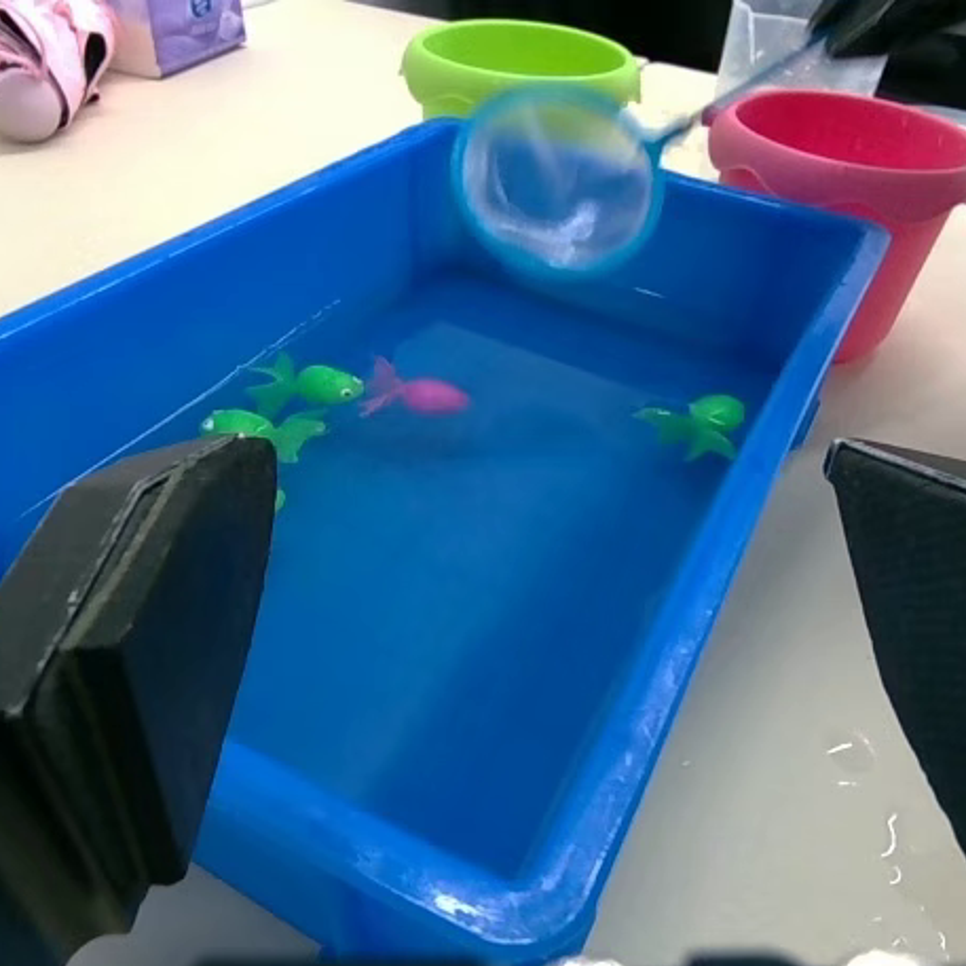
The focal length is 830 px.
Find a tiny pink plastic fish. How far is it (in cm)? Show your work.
Position in the image: (428, 396)
Edges: (366, 386), (453, 386)
Apparent span = 453 − 366 = 87 px
Physical span ≈ 3.1 cm
Depth = focal length × physical span / apparent span = 830 × 3.1 / 87 = 29.6 cm
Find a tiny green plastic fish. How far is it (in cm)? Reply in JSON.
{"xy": [700, 428], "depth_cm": 29.1}
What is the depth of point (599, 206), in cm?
26.7
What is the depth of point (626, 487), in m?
0.269
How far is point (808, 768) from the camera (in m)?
0.205
